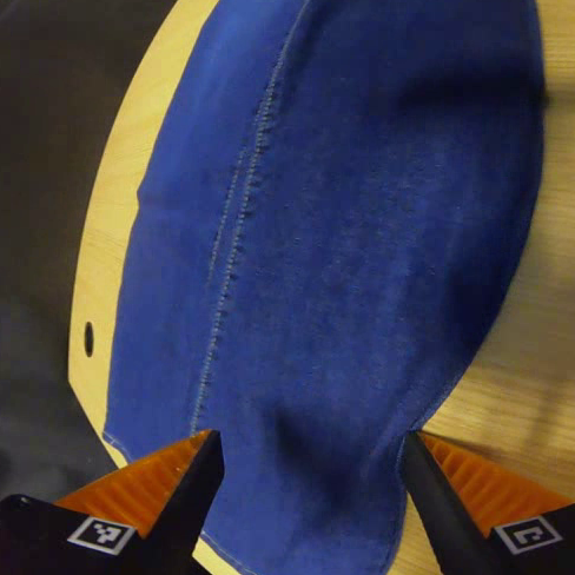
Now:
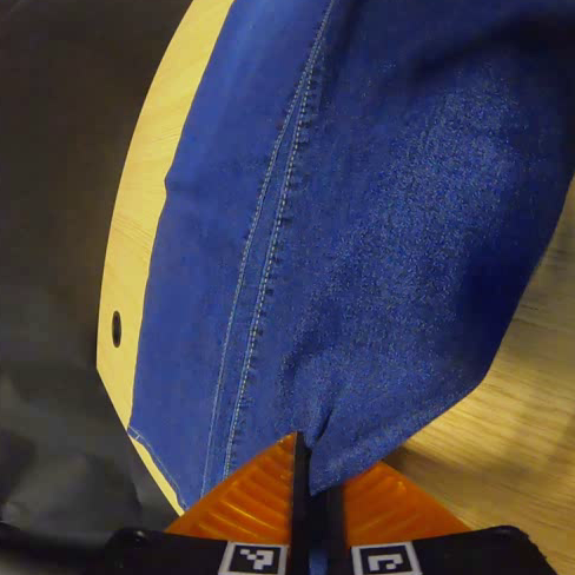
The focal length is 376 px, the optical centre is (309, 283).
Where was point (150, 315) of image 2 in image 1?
[123, 321]
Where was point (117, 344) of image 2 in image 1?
[89, 354]
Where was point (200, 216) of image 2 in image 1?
[172, 222]
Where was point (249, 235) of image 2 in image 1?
[218, 235]
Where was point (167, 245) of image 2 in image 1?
[140, 252]
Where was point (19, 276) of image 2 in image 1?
out of view
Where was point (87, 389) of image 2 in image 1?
[59, 402]
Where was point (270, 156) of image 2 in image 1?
[237, 166]
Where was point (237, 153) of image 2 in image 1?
[207, 165]
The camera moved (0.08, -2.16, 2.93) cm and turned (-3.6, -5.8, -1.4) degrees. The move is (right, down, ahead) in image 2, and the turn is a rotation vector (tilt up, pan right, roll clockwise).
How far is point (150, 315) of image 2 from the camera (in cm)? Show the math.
Same point in image 1: (123, 321)
Lens distortion: too large to triangulate
Depth by eye ≈ 37.4 cm
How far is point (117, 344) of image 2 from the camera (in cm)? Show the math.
Same point in image 1: (89, 354)
Lens distortion: too large to triangulate
Depth by eye ≈ 51.0 cm
